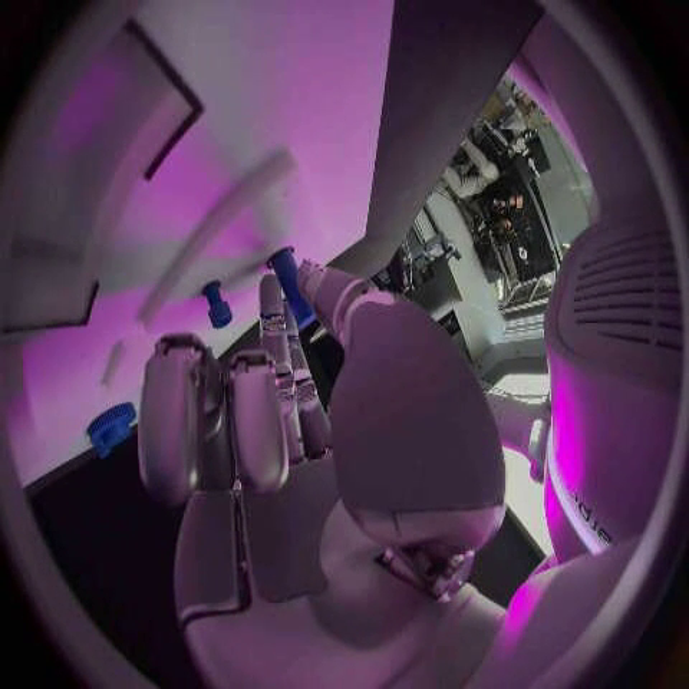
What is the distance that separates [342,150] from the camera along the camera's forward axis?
0.268ft

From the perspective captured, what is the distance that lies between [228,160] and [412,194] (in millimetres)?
211

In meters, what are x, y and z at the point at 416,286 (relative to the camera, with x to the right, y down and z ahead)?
(0.594, -0.352, 1.406)

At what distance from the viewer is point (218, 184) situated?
0.178 feet

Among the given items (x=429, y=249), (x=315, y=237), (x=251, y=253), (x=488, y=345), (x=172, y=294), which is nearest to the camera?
(x=172, y=294)

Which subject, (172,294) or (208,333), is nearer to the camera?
(172,294)

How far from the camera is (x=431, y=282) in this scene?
137.7cm

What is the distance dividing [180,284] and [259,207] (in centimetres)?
5.0

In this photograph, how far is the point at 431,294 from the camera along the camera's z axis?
1385mm

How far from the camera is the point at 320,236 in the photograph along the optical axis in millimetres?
151

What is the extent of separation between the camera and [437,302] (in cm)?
137.8

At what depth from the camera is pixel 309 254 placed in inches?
6.43

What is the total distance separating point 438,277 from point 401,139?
1.486 meters

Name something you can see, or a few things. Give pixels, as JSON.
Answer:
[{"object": "small blue peg", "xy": [292, 280]}]

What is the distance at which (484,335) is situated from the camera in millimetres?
2590

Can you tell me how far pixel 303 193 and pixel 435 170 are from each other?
0.546ft

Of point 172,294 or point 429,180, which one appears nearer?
point 172,294

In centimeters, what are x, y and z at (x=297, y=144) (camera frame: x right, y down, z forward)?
(-1.8, -6.8, 6.4)
